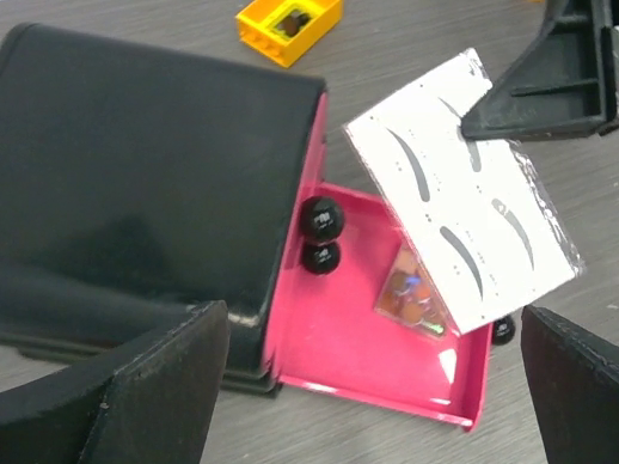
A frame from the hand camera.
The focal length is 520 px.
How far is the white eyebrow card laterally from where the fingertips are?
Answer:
4.8 centimetres to the right
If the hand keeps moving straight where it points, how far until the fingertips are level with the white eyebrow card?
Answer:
14.7 centimetres
